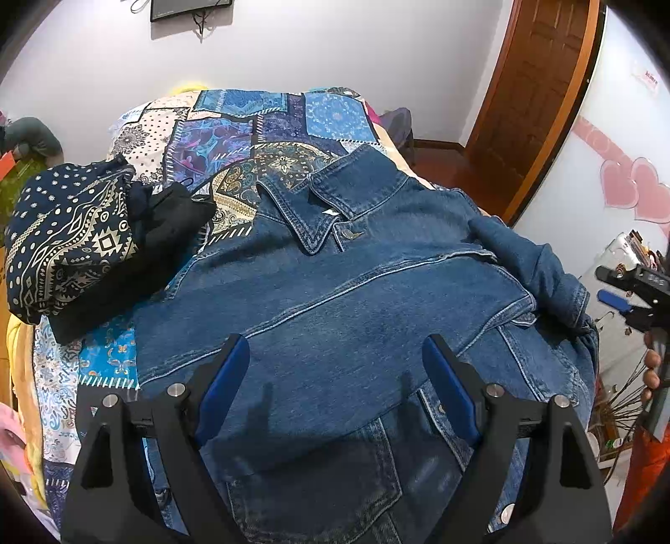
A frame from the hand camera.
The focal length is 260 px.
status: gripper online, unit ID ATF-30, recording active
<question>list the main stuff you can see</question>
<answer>A denim garment, a patterned dark cloth, a black cloth, a patchwork cover, a wooden door, pink heart wall decorations and gripper jaws.</answer>
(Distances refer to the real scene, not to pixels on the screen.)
<question>If I drew a straight line from the spot at (132, 263) to the spot at (338, 57), how long would it be? No need to be exact.</question>
<answer>about 1499 mm</answer>
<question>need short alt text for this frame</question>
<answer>Gripper over denim clothing on a patchwork cover</answer>
<question>The black garment @ (168, 226) is how far from the blue denim jacket @ (335, 301)? No need to be exact.</question>
<answer>about 215 mm</answer>
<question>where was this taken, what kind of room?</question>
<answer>It looks like a bedroom with white walls and a wooden door, with a patchwork-patterned cover under the clothes.</answer>
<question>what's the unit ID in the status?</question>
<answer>The unit ID is ATF-30.</answer>
<question>Which is nearer in depth, the spot at (383, 352) or the blue denim jacket @ (335, 301)?</question>
<answer>the spot at (383, 352)</answer>
